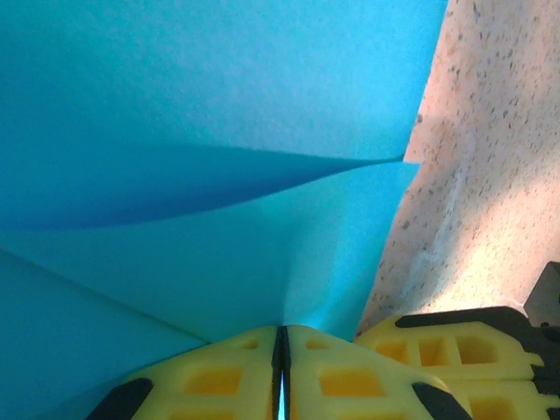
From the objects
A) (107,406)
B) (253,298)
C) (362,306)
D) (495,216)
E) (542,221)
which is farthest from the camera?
(542,221)

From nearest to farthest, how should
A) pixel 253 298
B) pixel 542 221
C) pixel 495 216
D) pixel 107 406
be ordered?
pixel 107 406 → pixel 253 298 → pixel 495 216 → pixel 542 221

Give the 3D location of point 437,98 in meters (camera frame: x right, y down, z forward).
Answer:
(0.046, -0.033, 0.106)

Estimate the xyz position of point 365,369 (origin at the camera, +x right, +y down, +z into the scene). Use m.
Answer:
(0.016, 0.030, 0.068)

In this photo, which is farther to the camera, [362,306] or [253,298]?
[362,306]

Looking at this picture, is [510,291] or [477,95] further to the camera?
[510,291]

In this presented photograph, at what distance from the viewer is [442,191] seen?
5.23 inches

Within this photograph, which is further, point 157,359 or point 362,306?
point 362,306

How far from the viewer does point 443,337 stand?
0.11 meters

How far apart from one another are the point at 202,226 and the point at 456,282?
0.17 metres

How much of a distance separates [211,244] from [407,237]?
0.08 meters

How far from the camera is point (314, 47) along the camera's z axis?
0.07 metres

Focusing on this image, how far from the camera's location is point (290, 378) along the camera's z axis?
6.5 centimetres

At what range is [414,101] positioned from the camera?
0.311ft

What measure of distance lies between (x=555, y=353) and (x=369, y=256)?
56 mm

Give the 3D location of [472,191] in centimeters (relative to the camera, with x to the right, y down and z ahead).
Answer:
(8.2, -0.8, 15.5)

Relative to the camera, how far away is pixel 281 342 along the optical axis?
0.277 ft

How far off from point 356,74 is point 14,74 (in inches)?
2.34

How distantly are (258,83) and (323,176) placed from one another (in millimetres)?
26

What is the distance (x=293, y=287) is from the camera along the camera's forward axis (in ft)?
0.28

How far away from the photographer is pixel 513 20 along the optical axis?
4.79 inches

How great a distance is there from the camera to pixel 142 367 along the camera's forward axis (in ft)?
0.22

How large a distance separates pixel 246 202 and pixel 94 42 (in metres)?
0.03
